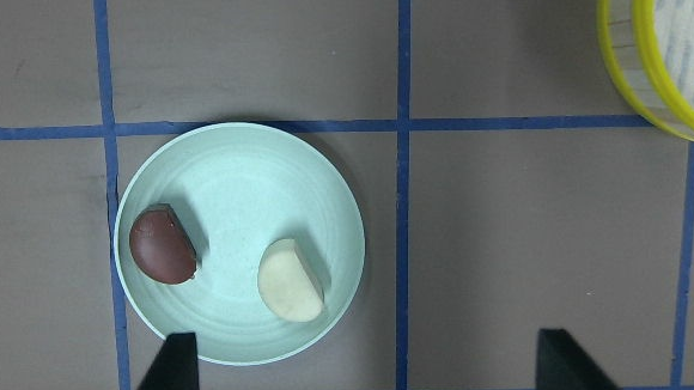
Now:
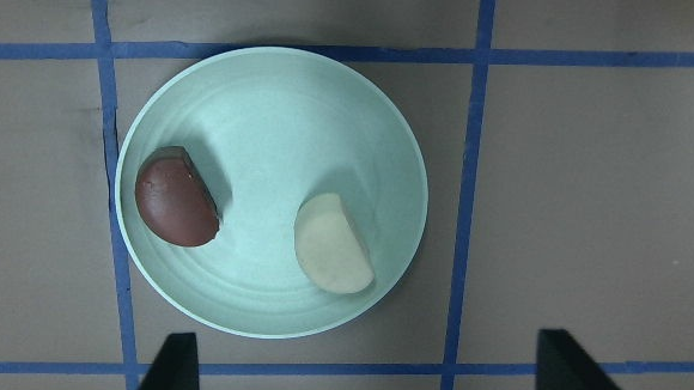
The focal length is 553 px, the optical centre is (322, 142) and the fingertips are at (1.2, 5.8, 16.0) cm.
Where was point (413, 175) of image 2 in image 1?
[353, 221]
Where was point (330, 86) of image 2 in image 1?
[283, 152]
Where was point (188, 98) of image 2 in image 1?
[173, 165]
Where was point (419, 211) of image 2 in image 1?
[359, 251]
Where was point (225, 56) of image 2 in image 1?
[200, 131]
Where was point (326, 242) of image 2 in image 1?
[281, 276]
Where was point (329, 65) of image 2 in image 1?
[279, 135]
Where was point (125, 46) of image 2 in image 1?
[125, 126]
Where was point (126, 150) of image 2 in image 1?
[123, 206]
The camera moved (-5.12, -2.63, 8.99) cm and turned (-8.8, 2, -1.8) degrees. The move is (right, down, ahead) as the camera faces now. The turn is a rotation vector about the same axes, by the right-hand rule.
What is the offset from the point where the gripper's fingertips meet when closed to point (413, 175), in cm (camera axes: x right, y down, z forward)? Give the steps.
Match in image 1: (353, 221)
Lens distortion: small
Corrected for the turn = (353, 221) rotated by (8.8, -2, 1.8) degrees = (332, 136)
Shift in x = 332 - 413 = -81 px
Pixels from centre = 332 - 322 = 10 px
Depth = (focal length * move right - pixels from centre * move ahead) / shift = (553 * (-5.12) - 10 * 8.99) / (-81) = (-2831.36 - 89.9) / (-81) = -2921.26 / (-81) = 36.1 cm
Right of the camera = (x - centre x) * depth / focal length = (413 - 322) * 36.1 / 553 = 5.9 cm
Down from the camera = (y - centre y) * depth / focal length = (175 - 142) * 36.1 / 553 = 2.2 cm
From the fingertips = (right, down, depth) - fingertips = (5.9, 2.2, 36.1) - (1.2, 5.8, 16.0) = (4.7, -3.6, 20.1) cm
Between the fingers? no
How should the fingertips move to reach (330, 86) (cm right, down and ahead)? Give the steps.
Match in image 1: (283, 152)
Lens distortion: small
Corrected for the turn = (283, 152) rotated by (8.8, -2, 1.8) degrees = (264, 65)
Shift in x = 264 - 330 = -66 px
Pixels from centre = 264 - 322 = -58 px
Depth = (focal length * move right - pixels from centre * move ahead) / shift = (553 * (-5.12) - (-58) * 8.99) / (-66) = (-2831.36 - (-521.42)) / (-66) = -2309.94 / (-66) = 35.0 cm
Right of the camera = (x - centre x) * depth / focal length = (330 - 322) * 35.0 / 553 = 0.5 cm
Down from the camera = (y - centre y) * depth / focal length = (86 - 142) * 35.0 / 553 = -3.5 cm
From the fingertips = (right, down, depth) - fingertips = (0.5, -3.5, 35.0) - (1.2, 5.8, 16.0) = (-0.7, -9.3, 19.0) cm
Between the fingers? no
